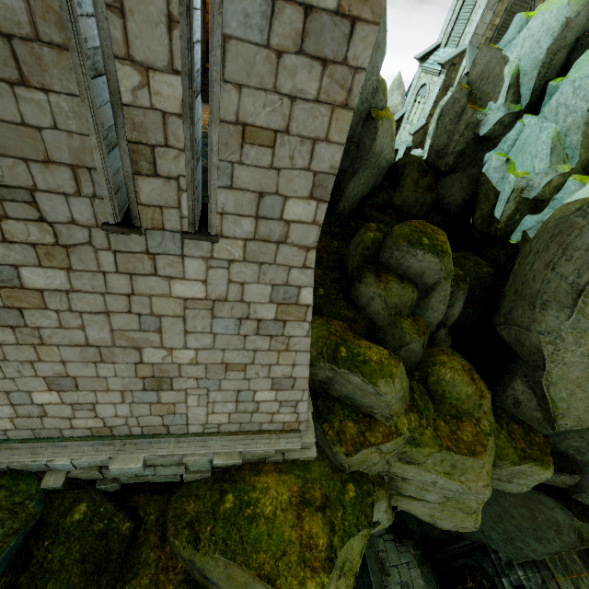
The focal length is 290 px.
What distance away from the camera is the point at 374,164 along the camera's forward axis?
1391 cm

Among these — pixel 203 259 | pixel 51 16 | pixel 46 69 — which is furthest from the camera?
pixel 203 259

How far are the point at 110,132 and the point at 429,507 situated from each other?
1099 cm

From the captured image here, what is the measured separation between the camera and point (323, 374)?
783cm

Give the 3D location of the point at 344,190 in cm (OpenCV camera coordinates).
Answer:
(245, -507, 1441)

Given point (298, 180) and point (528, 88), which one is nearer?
point (298, 180)

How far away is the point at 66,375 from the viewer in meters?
5.04

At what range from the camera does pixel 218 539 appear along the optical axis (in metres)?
5.86

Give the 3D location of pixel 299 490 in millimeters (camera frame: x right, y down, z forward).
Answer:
(116, 4511, 6762)

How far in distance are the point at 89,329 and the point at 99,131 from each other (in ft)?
9.65

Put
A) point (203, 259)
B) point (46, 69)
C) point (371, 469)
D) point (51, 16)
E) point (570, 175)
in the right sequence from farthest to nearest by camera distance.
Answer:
1. point (570, 175)
2. point (371, 469)
3. point (203, 259)
4. point (46, 69)
5. point (51, 16)

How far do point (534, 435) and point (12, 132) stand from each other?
43.5 feet

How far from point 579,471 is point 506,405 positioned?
9.25ft

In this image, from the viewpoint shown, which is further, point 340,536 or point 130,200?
point 340,536

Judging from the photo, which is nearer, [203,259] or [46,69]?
[46,69]

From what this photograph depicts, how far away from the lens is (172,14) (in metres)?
2.60

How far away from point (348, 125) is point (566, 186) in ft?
44.3

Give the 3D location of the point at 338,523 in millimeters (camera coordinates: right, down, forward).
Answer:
(961, 5026, 6473)

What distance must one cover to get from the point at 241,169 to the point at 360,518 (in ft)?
24.5

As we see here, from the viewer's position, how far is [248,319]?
196 inches

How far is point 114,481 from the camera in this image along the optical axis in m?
6.38

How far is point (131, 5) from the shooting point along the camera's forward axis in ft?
8.27

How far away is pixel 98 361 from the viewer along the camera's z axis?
16.3ft
